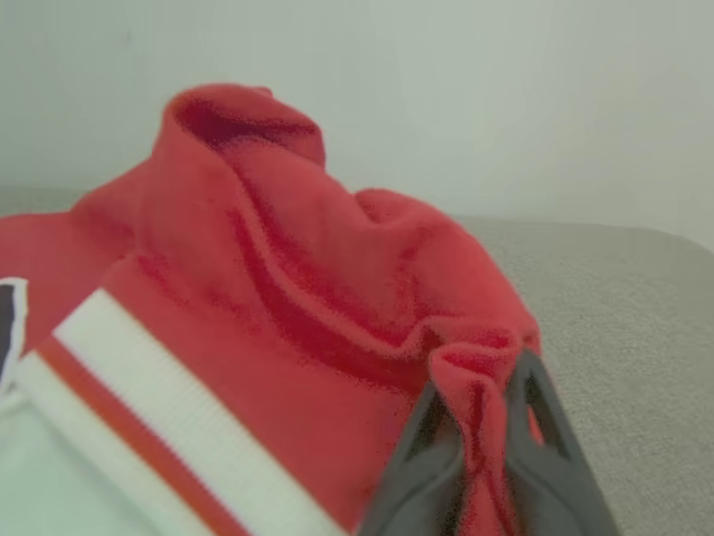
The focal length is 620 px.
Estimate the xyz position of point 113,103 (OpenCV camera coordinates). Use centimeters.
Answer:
(-17.1, -11.6, 49.6)

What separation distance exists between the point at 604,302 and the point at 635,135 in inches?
15.01

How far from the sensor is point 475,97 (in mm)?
592

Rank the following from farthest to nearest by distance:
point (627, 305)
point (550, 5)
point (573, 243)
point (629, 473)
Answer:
point (550, 5), point (573, 243), point (627, 305), point (629, 473)

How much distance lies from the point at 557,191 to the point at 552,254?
29.0 centimetres

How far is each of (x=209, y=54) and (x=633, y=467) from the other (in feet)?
1.38

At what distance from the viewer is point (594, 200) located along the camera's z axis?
70.7 centimetres

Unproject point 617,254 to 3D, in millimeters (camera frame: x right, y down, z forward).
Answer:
(202, -12, 455)

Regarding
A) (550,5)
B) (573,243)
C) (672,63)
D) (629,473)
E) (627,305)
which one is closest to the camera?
(629,473)

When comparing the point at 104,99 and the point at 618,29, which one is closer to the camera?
the point at 104,99

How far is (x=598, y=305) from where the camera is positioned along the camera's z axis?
364 millimetres

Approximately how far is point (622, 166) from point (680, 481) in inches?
20.61

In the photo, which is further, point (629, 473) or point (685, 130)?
point (685, 130)

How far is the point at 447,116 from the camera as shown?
1.942 feet

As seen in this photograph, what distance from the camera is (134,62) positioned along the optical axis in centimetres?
48.7

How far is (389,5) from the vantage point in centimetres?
52.4

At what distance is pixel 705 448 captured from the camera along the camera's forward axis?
0.875 feet

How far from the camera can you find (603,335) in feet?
1.08

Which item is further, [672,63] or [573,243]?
[672,63]

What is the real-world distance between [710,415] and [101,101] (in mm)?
459

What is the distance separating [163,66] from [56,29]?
6.8 cm

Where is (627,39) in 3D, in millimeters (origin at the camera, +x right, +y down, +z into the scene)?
(269, -230, 604)

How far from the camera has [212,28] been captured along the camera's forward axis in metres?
0.49
